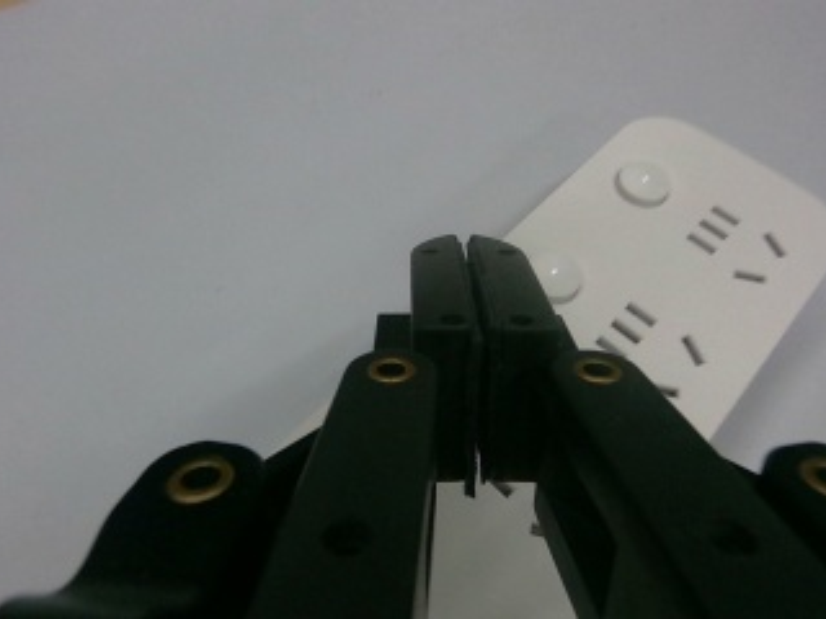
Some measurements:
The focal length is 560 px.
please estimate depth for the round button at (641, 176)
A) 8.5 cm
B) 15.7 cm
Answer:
B) 15.7 cm
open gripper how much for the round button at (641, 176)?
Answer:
1.4 cm
